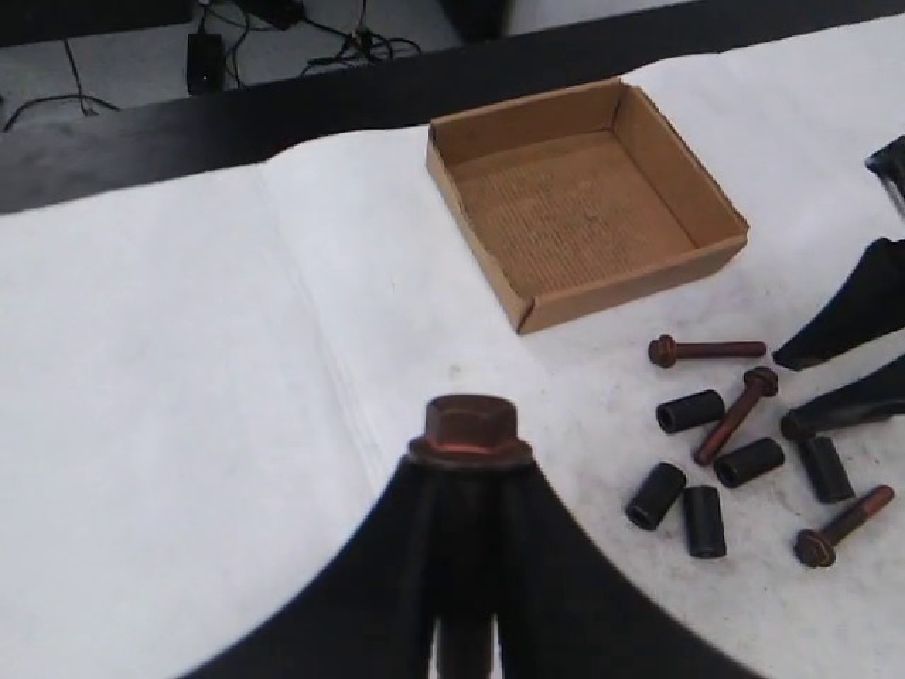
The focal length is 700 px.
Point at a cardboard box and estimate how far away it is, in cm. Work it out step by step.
Location: (583, 204)
Opposite edges: (463, 232), (694, 158)
Apparent size = √((694 - 463)² + (232 - 158)²) = 243 px
Actual size ≈ 16.5 cm
Depth = focal length × actual size / apparent size = 700 × 16.5 / 243 = 47.5 cm
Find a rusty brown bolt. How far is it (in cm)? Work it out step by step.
Location: (665, 350)
Opposite edges: (648, 351), (765, 351)
Apparent size = 765 - 648 = 117 px
Actual size ≈ 7.5 cm
Depth = focal length × actual size / apparent size = 700 × 7.5 / 117 = 44.9 cm
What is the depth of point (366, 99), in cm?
51.5
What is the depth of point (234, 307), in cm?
40.6
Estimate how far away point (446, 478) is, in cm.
10.4
